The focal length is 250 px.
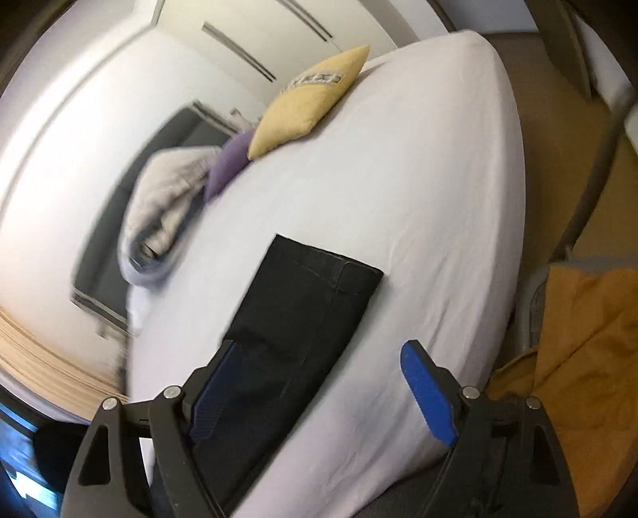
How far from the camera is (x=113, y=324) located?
1696mm

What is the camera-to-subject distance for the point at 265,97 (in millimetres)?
2190

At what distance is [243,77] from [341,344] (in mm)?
2944

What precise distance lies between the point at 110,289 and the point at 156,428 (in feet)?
8.001

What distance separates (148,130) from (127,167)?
1.346 feet

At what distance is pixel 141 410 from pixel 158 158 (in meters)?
1.802

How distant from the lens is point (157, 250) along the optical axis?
1.049m

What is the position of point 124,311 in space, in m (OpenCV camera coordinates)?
(-1.818, 0.332, 1.731)

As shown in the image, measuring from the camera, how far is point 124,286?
5.629 feet

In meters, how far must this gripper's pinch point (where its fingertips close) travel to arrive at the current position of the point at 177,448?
0.092

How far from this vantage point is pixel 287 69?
1789mm

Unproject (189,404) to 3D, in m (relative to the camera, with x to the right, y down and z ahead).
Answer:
(-0.045, 0.044, 0.068)

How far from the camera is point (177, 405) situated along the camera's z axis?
0.068 metres

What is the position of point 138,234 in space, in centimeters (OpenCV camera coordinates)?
(-93.7, -21.5, 100.3)

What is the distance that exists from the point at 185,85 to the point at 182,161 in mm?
1415

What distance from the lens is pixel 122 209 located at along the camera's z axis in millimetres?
1600

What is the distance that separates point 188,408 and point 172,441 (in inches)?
0.66

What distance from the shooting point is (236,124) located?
6.990 feet

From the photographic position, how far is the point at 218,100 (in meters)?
1.950
